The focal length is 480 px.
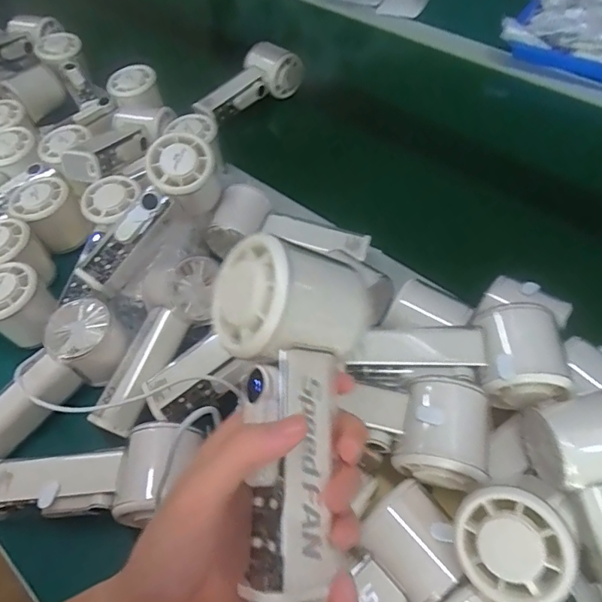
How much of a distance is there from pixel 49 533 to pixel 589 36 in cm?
86.4

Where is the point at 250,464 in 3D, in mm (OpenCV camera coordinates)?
(-19, 62, 182)

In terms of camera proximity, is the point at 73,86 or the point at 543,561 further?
the point at 73,86

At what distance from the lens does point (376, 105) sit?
107.2 cm

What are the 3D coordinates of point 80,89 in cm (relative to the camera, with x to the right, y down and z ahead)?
(-27.7, -26.5, 59.9)

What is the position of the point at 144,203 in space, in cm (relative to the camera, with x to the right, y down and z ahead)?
(-13.1, -8.2, 40.2)

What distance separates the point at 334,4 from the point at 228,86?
1.168 feet

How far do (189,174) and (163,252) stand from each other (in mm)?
78

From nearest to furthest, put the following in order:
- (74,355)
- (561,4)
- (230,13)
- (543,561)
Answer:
1. (543,561)
2. (74,355)
3. (561,4)
4. (230,13)

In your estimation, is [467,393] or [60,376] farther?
[60,376]

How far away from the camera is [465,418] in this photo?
0.986ft

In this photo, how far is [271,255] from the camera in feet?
0.690

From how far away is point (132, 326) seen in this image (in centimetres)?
42.1

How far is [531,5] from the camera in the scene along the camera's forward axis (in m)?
0.745

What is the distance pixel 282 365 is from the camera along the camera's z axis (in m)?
0.210

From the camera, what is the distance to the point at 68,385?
1.248 feet

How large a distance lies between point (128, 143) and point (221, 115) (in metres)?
0.147

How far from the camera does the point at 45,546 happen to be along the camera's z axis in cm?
35.2

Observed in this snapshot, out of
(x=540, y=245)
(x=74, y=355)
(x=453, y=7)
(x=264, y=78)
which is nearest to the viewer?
(x=74, y=355)

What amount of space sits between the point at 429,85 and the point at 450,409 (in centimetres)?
78.5

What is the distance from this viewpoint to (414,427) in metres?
0.301

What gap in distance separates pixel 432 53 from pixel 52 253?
2.355ft

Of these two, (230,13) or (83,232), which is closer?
(83,232)
